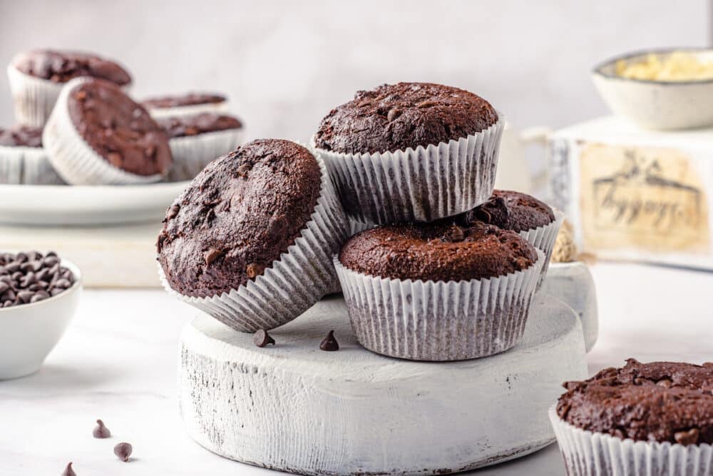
- length (the muffin top at x=438, y=252): 2.7 in.
- depth to the muffin top at x=438, y=252: 20.9 in.
